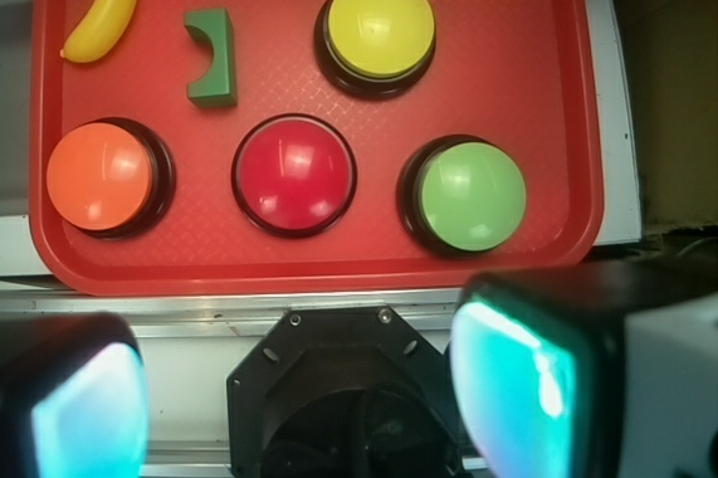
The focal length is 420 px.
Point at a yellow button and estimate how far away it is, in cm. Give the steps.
Position in the image: (381, 25)
Edges: (322, 28), (434, 28)
Span in pixels = 434 - 322 = 112 px
Real span ≈ 7.7 cm
Distance from the camera = focal length * real span / span in pixels = 420 * 7.7 / 112 = 28.9 cm
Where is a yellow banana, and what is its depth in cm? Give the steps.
Position in the image: (102, 5)
Edges: (92, 5), (128, 23)
Span in pixels = sqrt((128 - 92)^2 + (23 - 5)^2) = 40 px
Real span ≈ 2.8 cm
Distance from the camera = focal length * real span / span in pixels = 420 * 2.8 / 40 = 29.4 cm
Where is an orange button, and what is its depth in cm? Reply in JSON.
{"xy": [102, 175], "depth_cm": 27.4}
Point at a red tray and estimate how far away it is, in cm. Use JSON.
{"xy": [301, 266], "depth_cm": 30.7}
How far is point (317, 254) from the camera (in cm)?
30.9
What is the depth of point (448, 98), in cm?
31.3
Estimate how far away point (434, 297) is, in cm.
30.2
